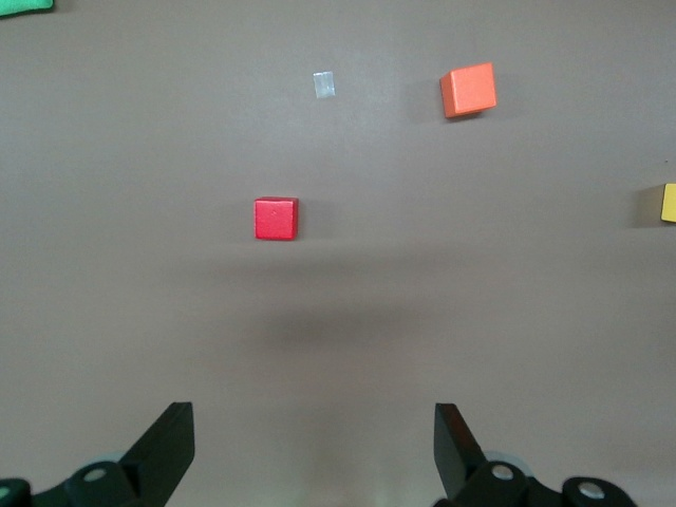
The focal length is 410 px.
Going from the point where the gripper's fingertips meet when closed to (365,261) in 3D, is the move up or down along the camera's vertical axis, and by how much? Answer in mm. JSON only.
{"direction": "up", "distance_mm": 58}

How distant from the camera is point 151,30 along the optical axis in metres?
0.503

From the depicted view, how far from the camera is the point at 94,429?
619 millimetres

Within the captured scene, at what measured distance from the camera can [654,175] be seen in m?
0.543

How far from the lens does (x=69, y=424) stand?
61.7 centimetres

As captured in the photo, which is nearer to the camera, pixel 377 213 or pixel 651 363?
pixel 377 213

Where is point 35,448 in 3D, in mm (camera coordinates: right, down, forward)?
(-471, 293, 626)

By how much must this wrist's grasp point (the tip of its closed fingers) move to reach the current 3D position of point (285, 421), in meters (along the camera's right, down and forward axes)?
(-0.074, 0.186, 0.453)

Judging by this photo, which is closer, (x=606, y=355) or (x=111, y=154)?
(x=111, y=154)

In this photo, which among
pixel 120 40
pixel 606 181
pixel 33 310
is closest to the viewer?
pixel 120 40

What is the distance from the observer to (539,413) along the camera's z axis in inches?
24.25

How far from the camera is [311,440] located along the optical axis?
62.5 cm

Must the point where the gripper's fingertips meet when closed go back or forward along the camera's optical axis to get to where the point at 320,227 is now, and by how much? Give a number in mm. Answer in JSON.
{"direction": "forward", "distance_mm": 392}

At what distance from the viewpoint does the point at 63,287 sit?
57.3 centimetres

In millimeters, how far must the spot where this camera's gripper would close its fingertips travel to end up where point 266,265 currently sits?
417

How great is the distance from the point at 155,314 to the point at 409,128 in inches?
17.09

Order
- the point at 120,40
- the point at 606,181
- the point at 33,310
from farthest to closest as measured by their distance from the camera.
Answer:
the point at 33,310, the point at 606,181, the point at 120,40

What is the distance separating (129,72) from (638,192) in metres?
0.687

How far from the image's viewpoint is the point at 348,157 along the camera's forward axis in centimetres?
53.7

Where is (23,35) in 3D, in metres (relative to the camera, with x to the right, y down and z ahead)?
(-0.393, -0.276, 0.504)

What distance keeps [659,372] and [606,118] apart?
1.251 feet

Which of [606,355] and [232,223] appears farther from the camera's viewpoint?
[606,355]

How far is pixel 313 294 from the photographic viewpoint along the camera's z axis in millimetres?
576

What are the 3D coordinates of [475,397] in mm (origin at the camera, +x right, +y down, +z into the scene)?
(201, 209, 610)

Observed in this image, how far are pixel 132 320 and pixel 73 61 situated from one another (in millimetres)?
346

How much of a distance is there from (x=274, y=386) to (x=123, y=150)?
38.6cm

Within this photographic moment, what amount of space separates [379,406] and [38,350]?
50.8 cm
